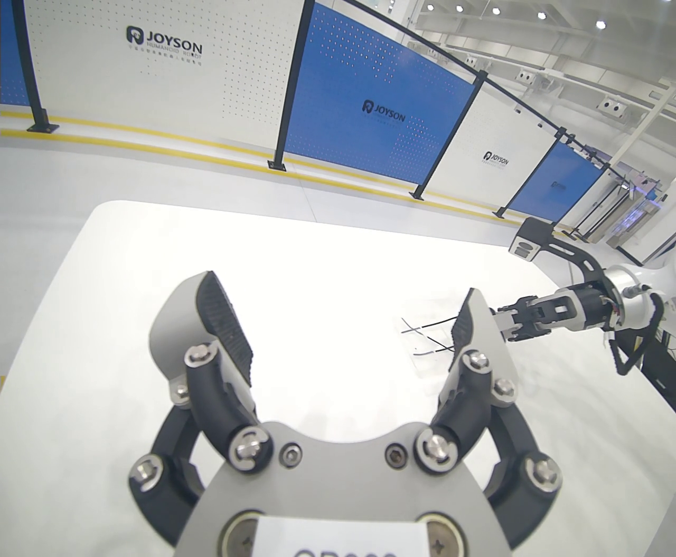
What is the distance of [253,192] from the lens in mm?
1685

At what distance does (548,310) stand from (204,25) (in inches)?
80.03

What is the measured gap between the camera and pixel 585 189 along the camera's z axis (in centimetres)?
312.3

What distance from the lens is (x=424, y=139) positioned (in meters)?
2.230

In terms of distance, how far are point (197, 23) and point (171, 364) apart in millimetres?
2012

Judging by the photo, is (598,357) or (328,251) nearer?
(328,251)

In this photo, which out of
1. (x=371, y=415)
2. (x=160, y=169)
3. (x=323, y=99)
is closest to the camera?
(x=371, y=415)

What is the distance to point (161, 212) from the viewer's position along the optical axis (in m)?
0.361

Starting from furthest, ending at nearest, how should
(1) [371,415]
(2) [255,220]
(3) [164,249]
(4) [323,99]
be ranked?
(4) [323,99] > (2) [255,220] > (3) [164,249] > (1) [371,415]

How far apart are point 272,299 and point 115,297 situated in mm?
157

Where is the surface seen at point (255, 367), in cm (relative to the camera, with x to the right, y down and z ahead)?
(-8.6, 8.7, 24.5)

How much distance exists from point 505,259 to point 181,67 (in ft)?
6.496

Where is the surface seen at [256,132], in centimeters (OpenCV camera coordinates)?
(-64.1, -107.8, 181.5)

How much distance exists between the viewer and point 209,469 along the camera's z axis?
17.7 centimetres

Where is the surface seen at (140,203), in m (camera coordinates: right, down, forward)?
(-0.300, -0.111, 0.359)

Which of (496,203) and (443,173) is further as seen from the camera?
(496,203)

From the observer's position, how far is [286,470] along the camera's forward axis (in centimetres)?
5.6

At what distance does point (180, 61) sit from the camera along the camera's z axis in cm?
137.9

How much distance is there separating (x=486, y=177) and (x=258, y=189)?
7.840ft

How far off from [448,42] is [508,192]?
4.016m

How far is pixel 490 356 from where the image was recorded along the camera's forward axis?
3.34 inches

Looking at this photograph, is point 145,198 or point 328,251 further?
point 145,198

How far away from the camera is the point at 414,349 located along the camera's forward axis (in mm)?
337
